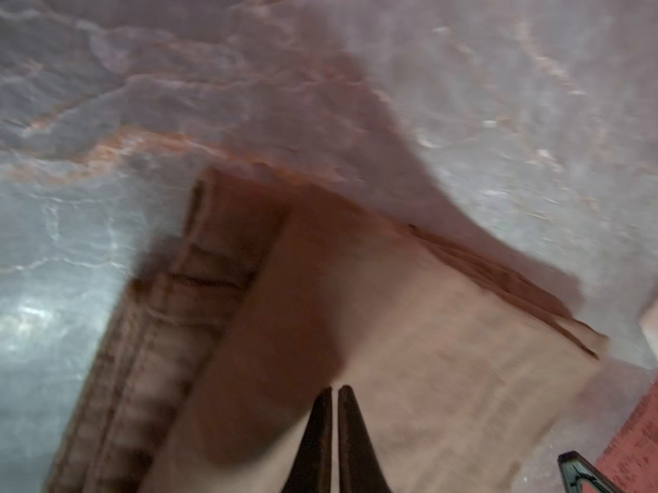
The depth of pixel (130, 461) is 4.1 in.
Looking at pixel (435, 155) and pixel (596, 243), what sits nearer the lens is pixel (435, 155).
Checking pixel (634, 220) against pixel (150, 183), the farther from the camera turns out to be pixel (634, 220).
